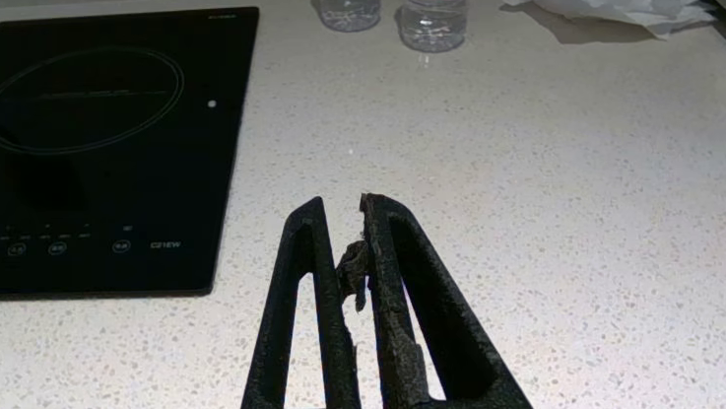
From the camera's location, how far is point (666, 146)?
0.52m

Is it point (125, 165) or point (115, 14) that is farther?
point (115, 14)

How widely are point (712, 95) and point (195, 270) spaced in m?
0.46

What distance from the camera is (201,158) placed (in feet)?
1.67

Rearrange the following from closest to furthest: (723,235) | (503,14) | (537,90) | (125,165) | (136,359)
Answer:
(136,359)
(723,235)
(125,165)
(537,90)
(503,14)

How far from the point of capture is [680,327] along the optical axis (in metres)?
0.39

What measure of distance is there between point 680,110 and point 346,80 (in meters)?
0.29

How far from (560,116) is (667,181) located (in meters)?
0.10

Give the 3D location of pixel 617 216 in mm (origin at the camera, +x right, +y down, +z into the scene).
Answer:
(176, 9, 462)

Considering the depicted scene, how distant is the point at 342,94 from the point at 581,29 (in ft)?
0.87

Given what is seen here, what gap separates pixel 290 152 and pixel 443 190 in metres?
0.13

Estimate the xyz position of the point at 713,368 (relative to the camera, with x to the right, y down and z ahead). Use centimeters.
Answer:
(19.5, 9.2, 36.8)

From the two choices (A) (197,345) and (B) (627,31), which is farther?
(B) (627,31)

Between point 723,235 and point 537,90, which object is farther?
point 537,90

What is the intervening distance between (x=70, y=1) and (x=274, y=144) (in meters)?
0.40

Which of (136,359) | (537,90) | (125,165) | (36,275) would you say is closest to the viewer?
(136,359)

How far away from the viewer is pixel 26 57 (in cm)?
64.3

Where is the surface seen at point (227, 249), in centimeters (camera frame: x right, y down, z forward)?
(-9.5, 3.2, 43.6)

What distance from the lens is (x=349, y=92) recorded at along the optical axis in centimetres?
59.0

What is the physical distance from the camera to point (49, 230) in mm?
446

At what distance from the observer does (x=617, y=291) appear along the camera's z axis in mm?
410

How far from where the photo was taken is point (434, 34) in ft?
2.08

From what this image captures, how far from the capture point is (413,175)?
1.626 ft
